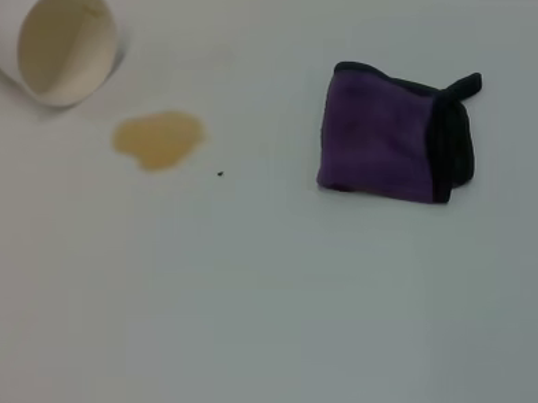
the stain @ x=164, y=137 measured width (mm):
65
